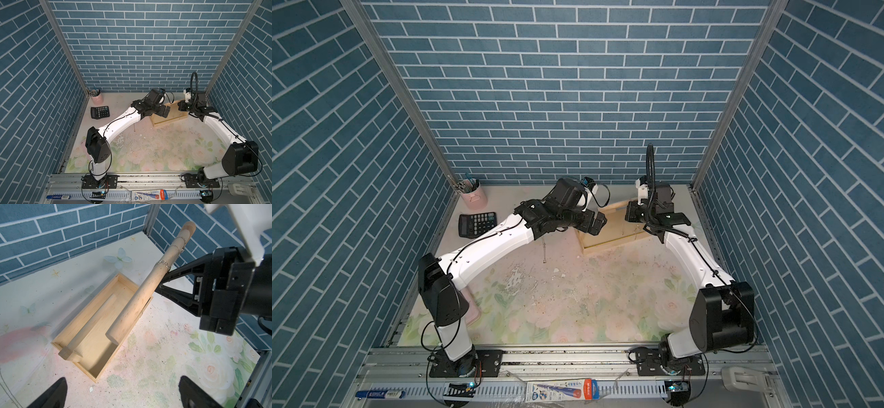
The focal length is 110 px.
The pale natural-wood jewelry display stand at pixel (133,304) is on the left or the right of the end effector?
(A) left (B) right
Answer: B
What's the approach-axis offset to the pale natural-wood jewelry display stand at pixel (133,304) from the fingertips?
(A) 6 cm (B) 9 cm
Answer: A
